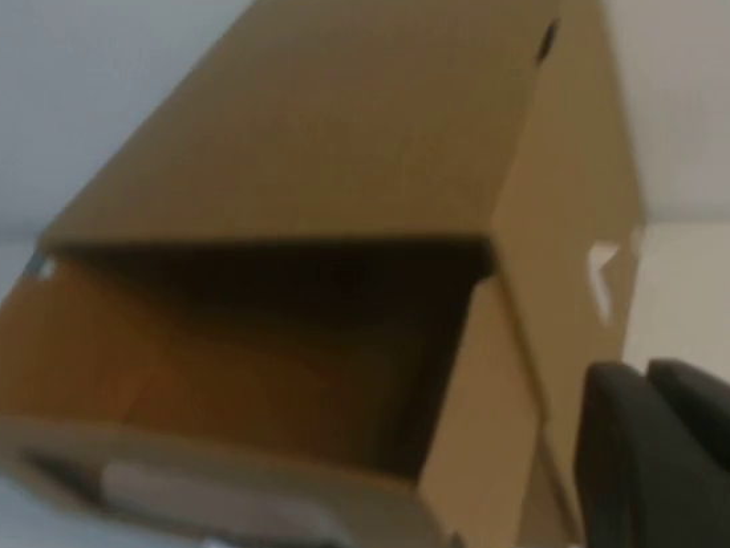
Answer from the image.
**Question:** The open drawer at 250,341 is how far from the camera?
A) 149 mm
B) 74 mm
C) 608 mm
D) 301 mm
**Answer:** C

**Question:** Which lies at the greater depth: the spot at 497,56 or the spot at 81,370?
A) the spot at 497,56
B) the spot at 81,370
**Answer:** B

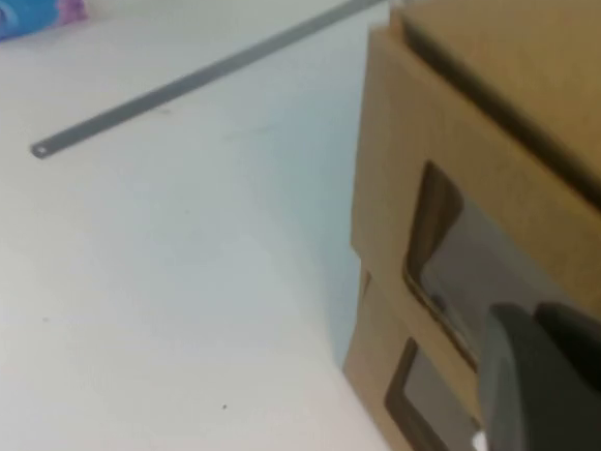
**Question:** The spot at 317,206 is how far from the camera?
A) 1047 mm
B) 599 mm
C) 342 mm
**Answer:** B

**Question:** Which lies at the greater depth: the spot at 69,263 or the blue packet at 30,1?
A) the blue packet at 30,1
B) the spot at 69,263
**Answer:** A

